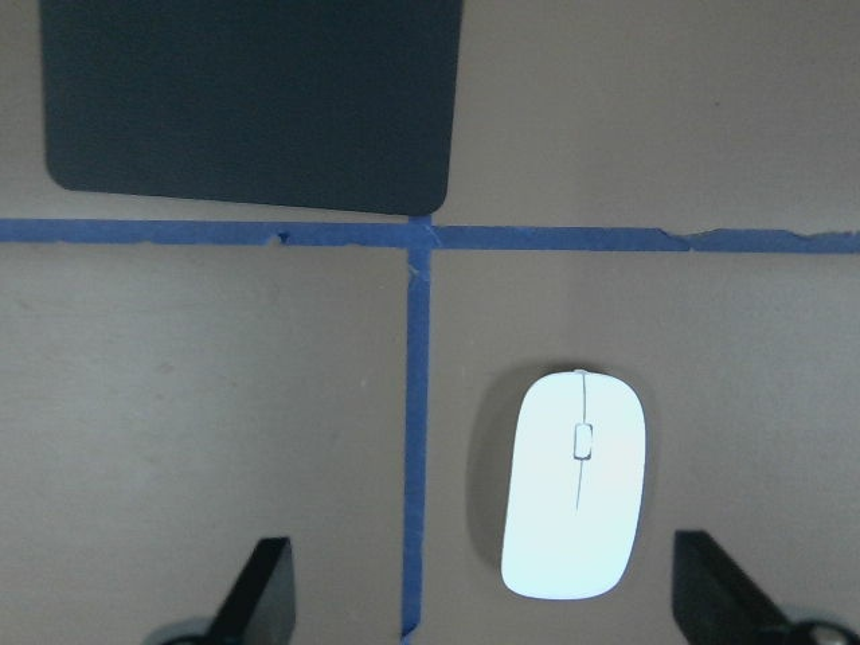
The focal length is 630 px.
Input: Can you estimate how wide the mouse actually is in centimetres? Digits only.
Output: 6
